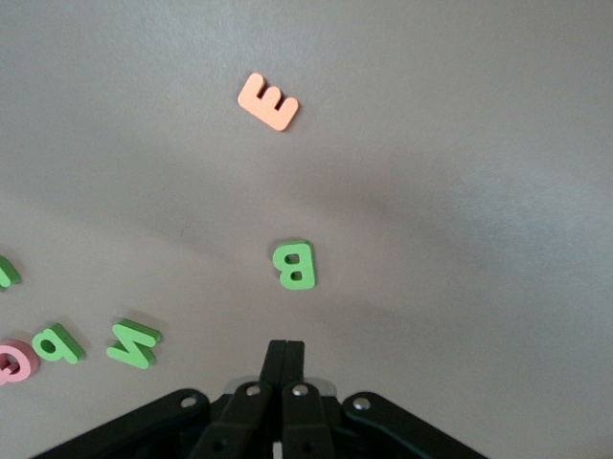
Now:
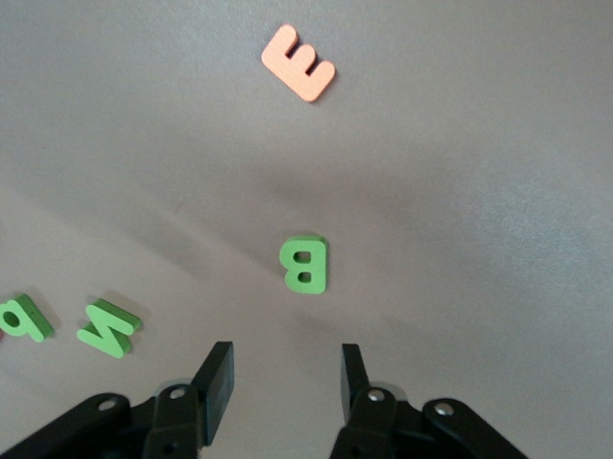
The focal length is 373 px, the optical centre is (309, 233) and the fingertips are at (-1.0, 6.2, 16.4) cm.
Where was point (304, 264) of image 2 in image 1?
[294, 265]
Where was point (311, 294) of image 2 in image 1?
[304, 289]
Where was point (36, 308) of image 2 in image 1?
[68, 334]
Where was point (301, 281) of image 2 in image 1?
[294, 280]
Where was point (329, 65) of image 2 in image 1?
[293, 100]
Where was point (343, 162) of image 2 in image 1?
[315, 175]
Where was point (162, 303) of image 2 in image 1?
[177, 315]
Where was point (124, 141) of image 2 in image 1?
[131, 180]
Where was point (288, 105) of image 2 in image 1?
[264, 135]
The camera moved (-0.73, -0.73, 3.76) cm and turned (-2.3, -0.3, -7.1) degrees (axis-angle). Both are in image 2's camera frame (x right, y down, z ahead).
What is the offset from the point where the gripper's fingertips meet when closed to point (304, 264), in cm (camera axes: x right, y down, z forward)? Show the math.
Match in image 1: (294, 265)
Lens distortion: small
Corrected for the turn = (294, 265) rotated by (2.3, 0.3, 7.1) degrees = (293, 248)
Disparity in y = 248 - 264 = -16 px
Pixels from centre = 248 - 233 = 15 px
Depth = (focal length * move down - pixels from centre * move ahead) / disparity = (373 * (-0.73) - 15 * 3.76) / (-16) = (-272.29 - 56.4) / (-16) = -328.69 / (-16) = 20.5 cm
Right of the camera = (x - centre x) * depth / focal length = (304 - 309) * 20.5 / 373 = -0.3 cm
Down from the camera = (y - centre y) * depth / focal length = (264 - 233) * 20.5 / 373 = 1.7 cm
From the fingertips = (right, down, depth) - fingertips = (-0.3, 1.7, 20.5) - (-1.0, 6.2, 16.4) = (0.7, -4.5, 4.1) cm
Between the fingers? no
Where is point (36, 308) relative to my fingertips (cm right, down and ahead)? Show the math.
Match in image 1: (68, 334)
Lens distortion: small
Corrected for the turn = (68, 334) rotated by (2.3, 0.3, 7.1) degrees = (63, 288)
Disparity in x = 63 - 36 = 27 px
Pixels from centre = 63 - 309 = -246 px
Depth = (focal length * move right - pixels from centre * move ahead) / disparity = (373 * (-0.73) - (-246) * 3.76) / 27 = (-272.29 - (-924.96)) / 27 = 652.67 / 27 = 24.2 cm
Right of the camera ~ -17.9 cm
Down from the camera ~ 4.9 cm
From the fingertips = (right, down, depth) - fingertips = (-17.9, 4.9, 24.2) - (-1.0, 6.2, 16.4) = (-16.9, -1.3, 7.8) cm
Between the fingers? no
